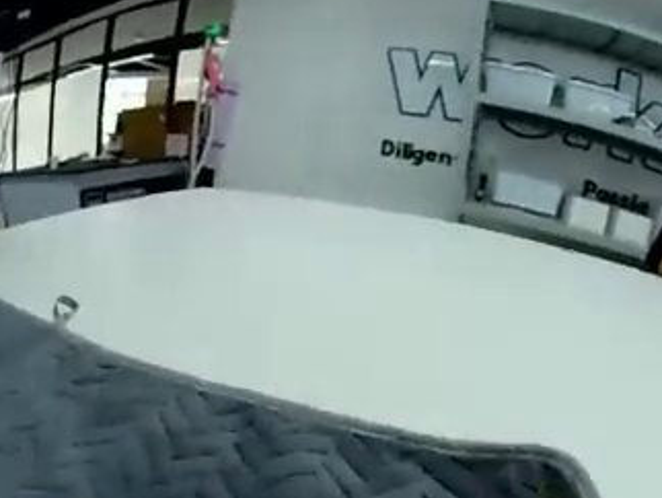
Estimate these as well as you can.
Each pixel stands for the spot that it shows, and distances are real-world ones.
* **range the spot at pixel [549, 282] to the spot at pixel [83, 262]:** 19.4 inches
* **farther of the spot at pixel [358, 416] and the spot at pixel [153, 282]:** the spot at pixel [153, 282]
* **the spot at pixel [385, 385]/the spot at pixel [186, 264] farther from lens:** the spot at pixel [186, 264]
* **the spot at pixel [83, 262] z distance from camera:** 13.5 inches
